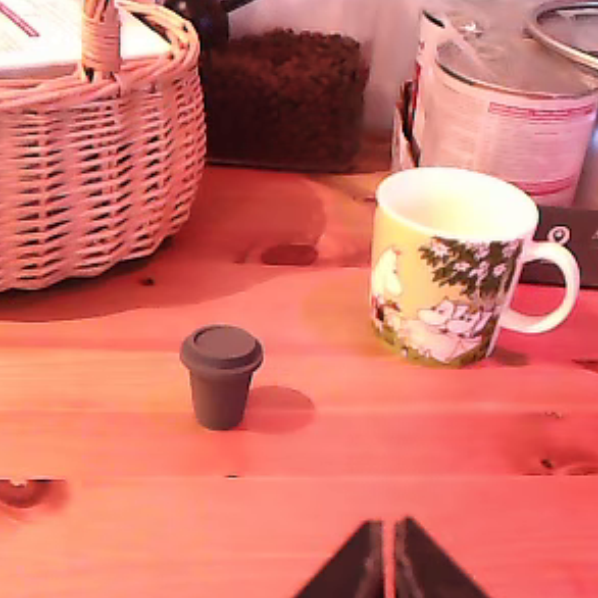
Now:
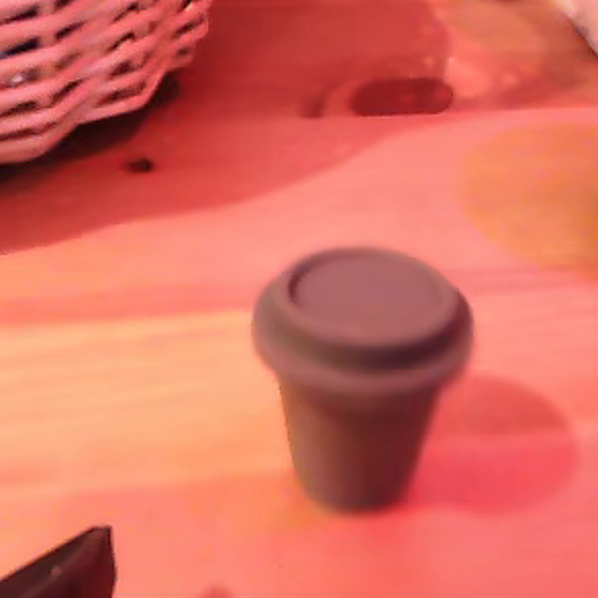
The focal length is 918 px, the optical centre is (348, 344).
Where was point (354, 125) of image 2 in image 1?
[260, 269]
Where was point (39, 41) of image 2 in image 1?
[107, 227]
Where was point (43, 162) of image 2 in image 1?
[101, 276]
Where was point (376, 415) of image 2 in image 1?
[219, 383]
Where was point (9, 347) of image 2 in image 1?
[81, 358]
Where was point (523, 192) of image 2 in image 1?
[334, 310]
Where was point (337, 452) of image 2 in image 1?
[207, 399]
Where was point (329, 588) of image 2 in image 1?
[199, 451]
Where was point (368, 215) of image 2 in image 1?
[254, 315]
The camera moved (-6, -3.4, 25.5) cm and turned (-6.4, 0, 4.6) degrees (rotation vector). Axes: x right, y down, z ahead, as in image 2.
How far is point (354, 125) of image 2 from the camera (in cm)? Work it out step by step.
Match in image 1: (260, 269)
Lens distortion: small
With the camera's turn undone = (260, 269) rotated by (6.4, 0, -4.6) degrees = (249, 172)
Disparity in x = 249 - 354 = -105 px
Pixels from centre = 249 - 348 = -99 px
Depth = (focal length · move right - pixels from centre · move ahead) / disparity = (918 · (-6) - (-99) · 25.5) / (-105) = (-5508 - (-2524.5)) / (-105) = -2983.5 / (-105) = 28.4 cm
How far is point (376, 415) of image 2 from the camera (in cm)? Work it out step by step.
Match in image 1: (219, 383)
Lens distortion: small
With the camera's turn undone = (219, 383) rotated by (6.4, 0, -4.6) degrees = (218, 291)
Disparity in x = 218 - 376 = -158 px
Pixels from centre = 218 - 348 = -130 px
Depth = (focal length · move right - pixels from centre · move ahead) / disparity = (918 · (-6) - (-130) · 25.5) / (-158) = (-5508 - (-3315)) / (-158) = -2193 / (-158) = 13.9 cm
